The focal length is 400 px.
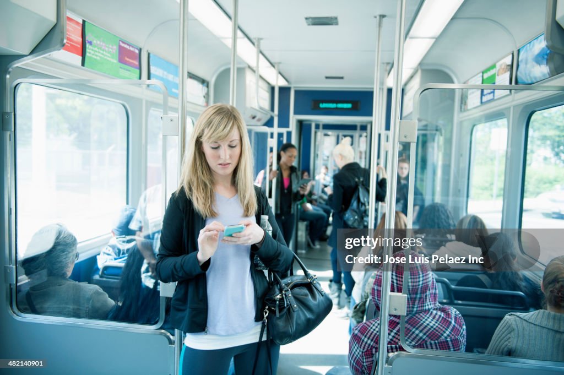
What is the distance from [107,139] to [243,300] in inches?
102

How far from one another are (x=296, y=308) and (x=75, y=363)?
1.37 metres

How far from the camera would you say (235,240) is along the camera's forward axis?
1.38 metres

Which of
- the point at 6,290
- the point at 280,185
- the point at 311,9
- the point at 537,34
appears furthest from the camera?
the point at 280,185

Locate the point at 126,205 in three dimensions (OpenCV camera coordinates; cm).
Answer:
(-138, 16, 354)

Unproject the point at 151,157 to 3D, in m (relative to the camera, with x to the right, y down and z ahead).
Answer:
(-1.32, -0.30, 4.01)

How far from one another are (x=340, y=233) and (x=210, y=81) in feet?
10.3

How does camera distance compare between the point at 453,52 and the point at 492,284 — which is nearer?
the point at 492,284

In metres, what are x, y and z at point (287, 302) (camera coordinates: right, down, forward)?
(0.02, 0.44, 1.53)

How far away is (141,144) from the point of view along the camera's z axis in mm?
3838

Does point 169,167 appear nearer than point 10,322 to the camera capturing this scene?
No

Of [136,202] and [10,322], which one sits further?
[136,202]

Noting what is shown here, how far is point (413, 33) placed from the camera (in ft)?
12.6

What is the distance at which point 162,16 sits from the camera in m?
3.69

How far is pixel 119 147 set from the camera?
3668 mm

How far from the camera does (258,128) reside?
464 cm

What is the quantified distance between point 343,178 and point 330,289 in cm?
132

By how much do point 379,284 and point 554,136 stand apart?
5.58 ft

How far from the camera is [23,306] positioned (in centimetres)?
220

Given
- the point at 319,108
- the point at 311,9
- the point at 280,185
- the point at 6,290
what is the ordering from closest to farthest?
the point at 6,290 → the point at 311,9 → the point at 280,185 → the point at 319,108

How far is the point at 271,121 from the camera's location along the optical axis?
7715mm

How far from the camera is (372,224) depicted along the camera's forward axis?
3.66m

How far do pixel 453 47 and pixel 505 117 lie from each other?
1199 millimetres
